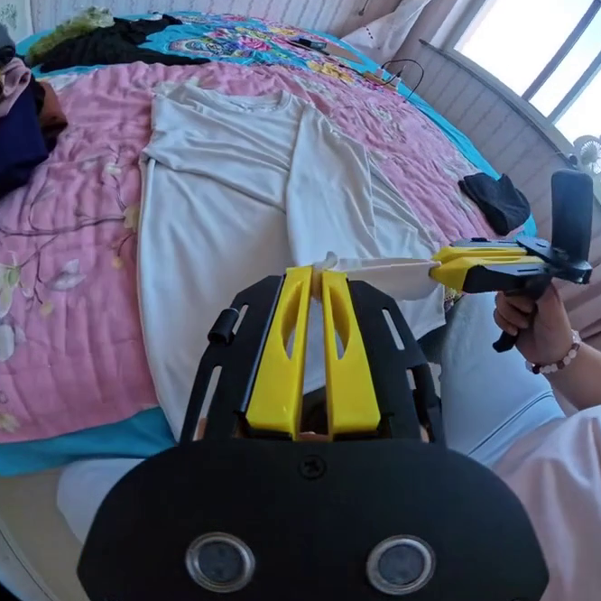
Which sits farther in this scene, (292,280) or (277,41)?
(277,41)

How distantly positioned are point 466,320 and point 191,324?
54.6cm

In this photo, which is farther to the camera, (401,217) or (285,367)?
(401,217)

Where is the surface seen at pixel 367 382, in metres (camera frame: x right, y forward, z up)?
(0.019, 0.072, -0.025)

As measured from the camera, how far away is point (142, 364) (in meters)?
0.269

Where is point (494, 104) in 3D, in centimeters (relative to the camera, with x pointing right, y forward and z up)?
(144.3, 114.0, 143.0)

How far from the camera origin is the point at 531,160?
1.099 m

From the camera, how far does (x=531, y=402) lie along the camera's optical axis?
0.289 m

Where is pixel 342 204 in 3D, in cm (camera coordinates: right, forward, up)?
(8.2, 46.9, 18.9)

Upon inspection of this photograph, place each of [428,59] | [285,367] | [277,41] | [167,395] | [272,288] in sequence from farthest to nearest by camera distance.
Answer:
[428,59] → [277,41] → [167,395] → [272,288] → [285,367]

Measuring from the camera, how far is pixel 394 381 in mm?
71

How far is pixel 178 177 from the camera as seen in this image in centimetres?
36.5

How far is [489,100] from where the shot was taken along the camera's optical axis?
45.60 inches

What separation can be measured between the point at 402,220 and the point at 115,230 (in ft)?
1.762

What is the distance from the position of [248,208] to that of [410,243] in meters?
0.328

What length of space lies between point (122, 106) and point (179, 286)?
495 mm

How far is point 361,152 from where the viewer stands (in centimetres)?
56.1

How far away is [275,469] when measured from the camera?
51 millimetres

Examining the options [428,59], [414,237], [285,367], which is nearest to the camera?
[285,367]

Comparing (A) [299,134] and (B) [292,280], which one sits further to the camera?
(A) [299,134]

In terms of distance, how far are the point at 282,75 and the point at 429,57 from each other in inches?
74.06

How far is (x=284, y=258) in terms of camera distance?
36.6 centimetres

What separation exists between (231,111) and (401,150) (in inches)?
21.13
